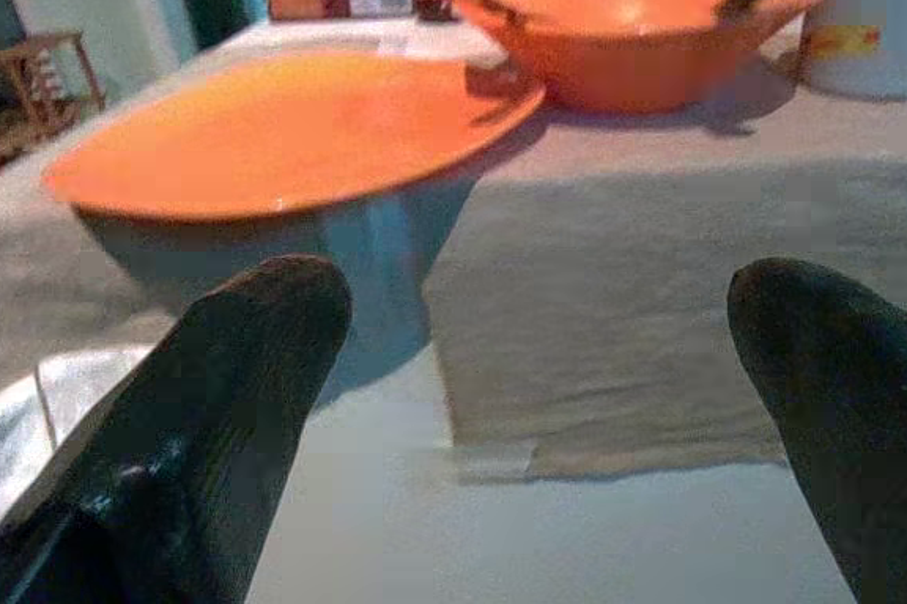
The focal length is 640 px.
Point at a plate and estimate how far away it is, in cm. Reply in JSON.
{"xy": [288, 132], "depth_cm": 33.5}
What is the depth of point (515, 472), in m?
0.38
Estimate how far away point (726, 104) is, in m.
0.33
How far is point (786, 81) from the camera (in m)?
0.36
